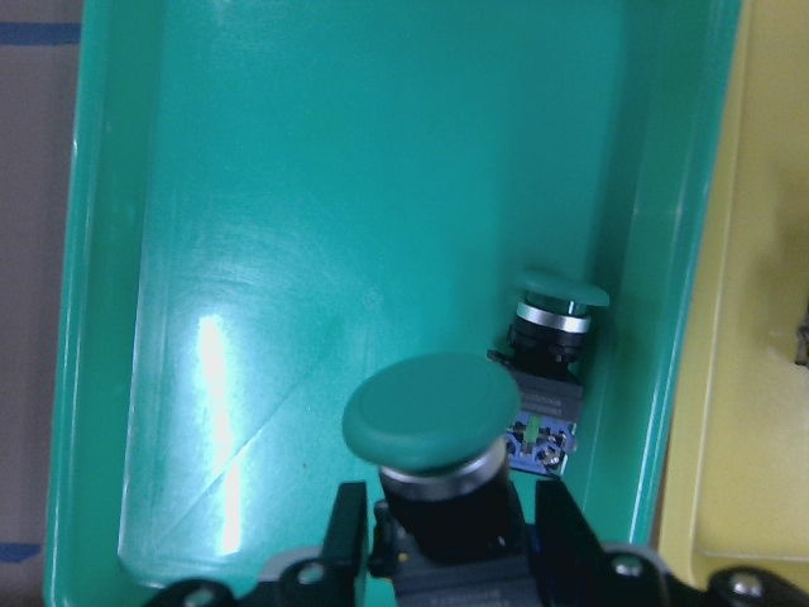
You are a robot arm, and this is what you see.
Do you know how far the fingertips are from the green-capped button at [431, 411]? A rough figure will do. -> About 52 mm
